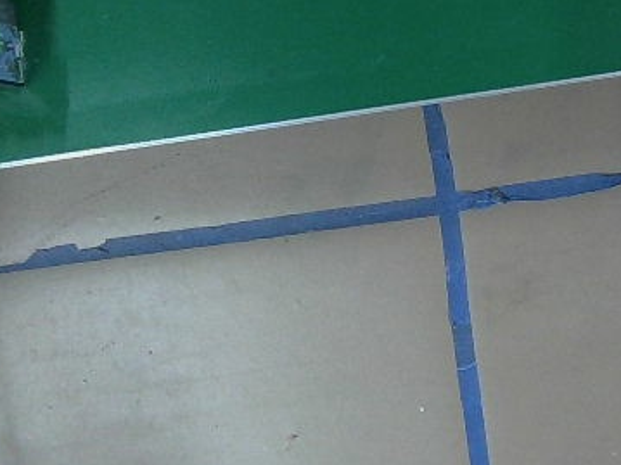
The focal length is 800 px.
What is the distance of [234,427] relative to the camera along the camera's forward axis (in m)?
0.426

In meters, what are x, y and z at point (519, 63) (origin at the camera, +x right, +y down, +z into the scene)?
(0.084, -0.069, 0.319)

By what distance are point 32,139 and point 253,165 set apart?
0.106 meters

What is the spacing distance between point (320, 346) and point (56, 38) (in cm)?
19.1

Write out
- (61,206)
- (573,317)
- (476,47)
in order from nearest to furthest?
1. (476,47)
2. (573,317)
3. (61,206)

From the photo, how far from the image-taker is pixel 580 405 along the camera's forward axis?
0.402 metres

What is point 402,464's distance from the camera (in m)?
0.417

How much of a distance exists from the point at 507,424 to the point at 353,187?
0.478ft

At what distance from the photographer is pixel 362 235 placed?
1.336ft

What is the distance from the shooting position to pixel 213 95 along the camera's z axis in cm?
33.7

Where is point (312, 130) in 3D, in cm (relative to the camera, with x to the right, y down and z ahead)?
(0.1, -5.1, 40.4)

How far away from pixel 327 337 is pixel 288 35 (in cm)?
15.9

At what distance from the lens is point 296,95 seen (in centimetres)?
33.2

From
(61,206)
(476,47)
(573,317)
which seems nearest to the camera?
(476,47)

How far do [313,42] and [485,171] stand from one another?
0.386 ft

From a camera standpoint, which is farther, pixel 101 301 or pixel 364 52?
pixel 101 301

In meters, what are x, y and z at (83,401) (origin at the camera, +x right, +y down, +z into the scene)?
(-0.117, 0.089, 0.434)

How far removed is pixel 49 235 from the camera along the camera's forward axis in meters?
0.426

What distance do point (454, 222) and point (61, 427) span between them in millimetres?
232

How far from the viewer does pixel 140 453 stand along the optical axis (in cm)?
43.3

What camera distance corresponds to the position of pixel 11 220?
428 mm

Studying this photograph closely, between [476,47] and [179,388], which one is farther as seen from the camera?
[179,388]

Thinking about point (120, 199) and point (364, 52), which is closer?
point (364, 52)
